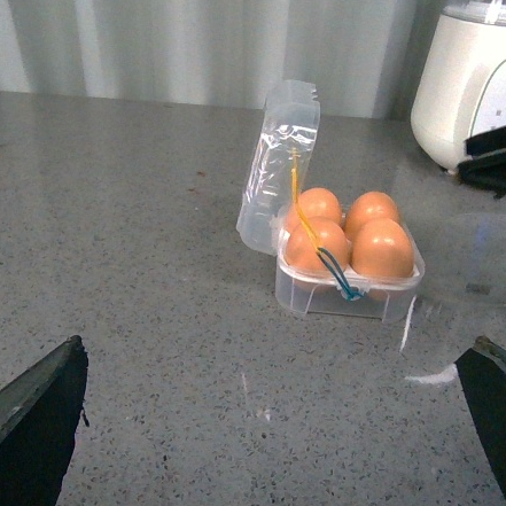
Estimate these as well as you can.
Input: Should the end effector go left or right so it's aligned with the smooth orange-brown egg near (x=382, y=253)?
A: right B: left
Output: A: right
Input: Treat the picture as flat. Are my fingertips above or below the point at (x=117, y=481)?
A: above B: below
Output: A: above
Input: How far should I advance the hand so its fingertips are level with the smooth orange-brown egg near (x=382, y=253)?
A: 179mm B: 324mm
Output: A: 179mm
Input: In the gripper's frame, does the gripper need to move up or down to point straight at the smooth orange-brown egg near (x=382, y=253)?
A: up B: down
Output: B: down
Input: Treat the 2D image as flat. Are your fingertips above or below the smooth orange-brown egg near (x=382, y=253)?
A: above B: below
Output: B: below
